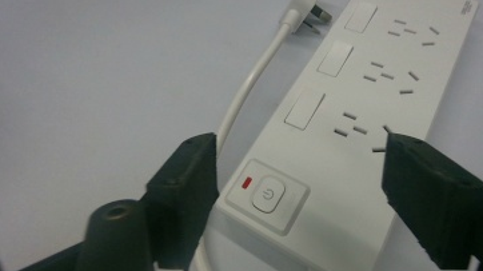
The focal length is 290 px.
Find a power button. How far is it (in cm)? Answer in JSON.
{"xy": [270, 196], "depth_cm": 15.1}
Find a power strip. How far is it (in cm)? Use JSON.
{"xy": [386, 102], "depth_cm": 17.3}
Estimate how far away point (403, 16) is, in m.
0.206
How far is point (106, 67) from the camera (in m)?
0.252
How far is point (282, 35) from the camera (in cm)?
20.6
